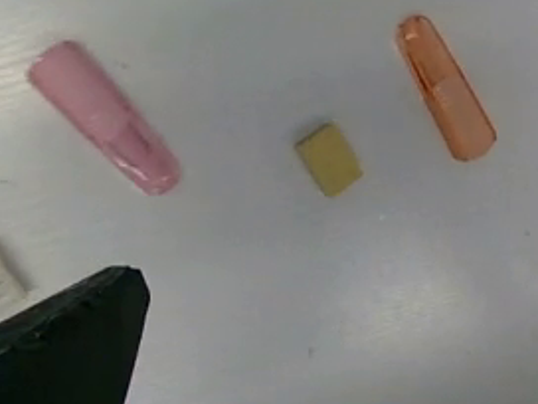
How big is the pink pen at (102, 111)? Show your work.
Real size ~ 8.5 cm
Opposite edges: (44, 52), (175, 184)
Size in pixels = sqrt((175 - 44)**2 + (184 - 52)**2) = 186 px
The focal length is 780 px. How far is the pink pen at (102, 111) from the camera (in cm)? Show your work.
Depth = focal length * real size / size in pixels = 780 * 8.5 / 186 = 35.6 cm
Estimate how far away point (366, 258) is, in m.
0.43
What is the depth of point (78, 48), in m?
0.36
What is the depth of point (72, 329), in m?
0.12
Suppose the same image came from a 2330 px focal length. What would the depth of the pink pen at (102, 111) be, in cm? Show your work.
Depth = focal length * real size / size in pixels = 2330 * 8.5 / 186 = 106.5 cm
